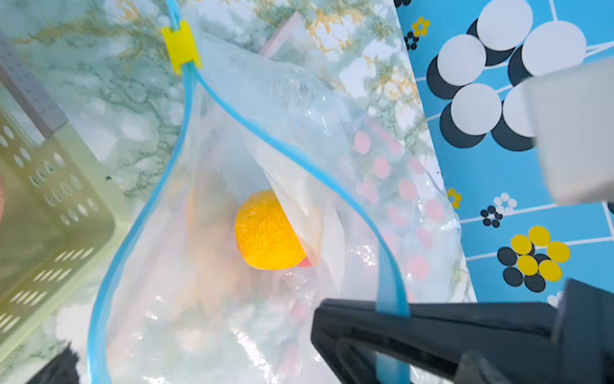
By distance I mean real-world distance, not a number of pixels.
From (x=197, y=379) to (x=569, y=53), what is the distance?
62.7 centimetres

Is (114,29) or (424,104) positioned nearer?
(114,29)

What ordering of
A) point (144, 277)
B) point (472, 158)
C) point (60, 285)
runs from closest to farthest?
point (60, 285)
point (144, 277)
point (472, 158)

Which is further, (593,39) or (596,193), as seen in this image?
(593,39)

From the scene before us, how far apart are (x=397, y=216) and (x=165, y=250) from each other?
0.325m

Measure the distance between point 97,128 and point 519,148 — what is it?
61.7cm

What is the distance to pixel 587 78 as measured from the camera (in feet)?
0.317

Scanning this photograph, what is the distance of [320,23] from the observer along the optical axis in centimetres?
54.6

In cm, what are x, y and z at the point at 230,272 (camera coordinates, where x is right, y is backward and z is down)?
(-6.9, -37.1, 6.4)

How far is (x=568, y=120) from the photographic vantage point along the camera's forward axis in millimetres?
101

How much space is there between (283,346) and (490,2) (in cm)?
59.2

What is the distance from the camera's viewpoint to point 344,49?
573 millimetres

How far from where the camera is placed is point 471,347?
133 millimetres

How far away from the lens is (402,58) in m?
0.692

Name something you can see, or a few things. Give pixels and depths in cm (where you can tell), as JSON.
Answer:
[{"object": "pale yellow perforated basket", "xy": [33, 150], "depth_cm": 21.9}, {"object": "yellow-orange peach", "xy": [267, 234]}, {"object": "yellow slider", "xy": [180, 46]}]

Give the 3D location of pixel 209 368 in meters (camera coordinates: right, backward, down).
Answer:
(-0.080, -0.341, 0.129)

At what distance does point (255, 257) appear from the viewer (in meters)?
0.349

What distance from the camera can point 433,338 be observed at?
5.49 inches
